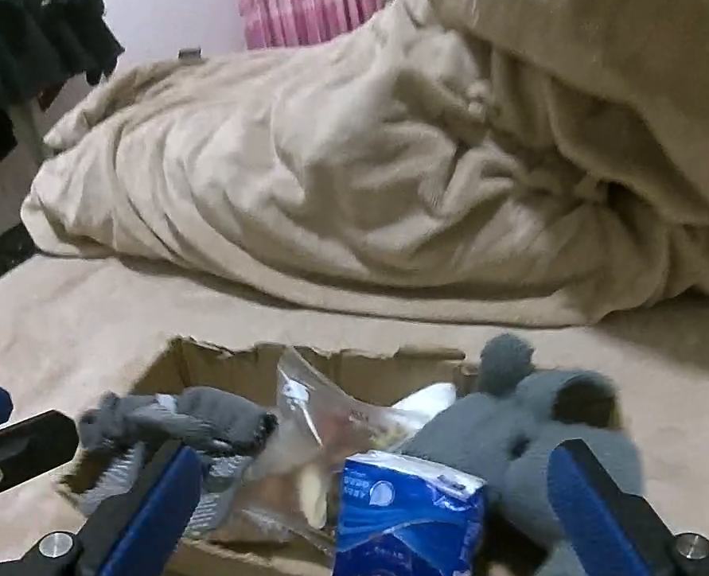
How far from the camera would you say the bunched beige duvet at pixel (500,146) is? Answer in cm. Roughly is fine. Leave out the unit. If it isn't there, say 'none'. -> 37
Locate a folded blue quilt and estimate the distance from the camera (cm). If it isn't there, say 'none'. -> none
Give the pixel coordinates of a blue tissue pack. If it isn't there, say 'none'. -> (404,528)
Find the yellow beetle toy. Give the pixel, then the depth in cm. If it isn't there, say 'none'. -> none
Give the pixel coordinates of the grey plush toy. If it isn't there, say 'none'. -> (516,425)
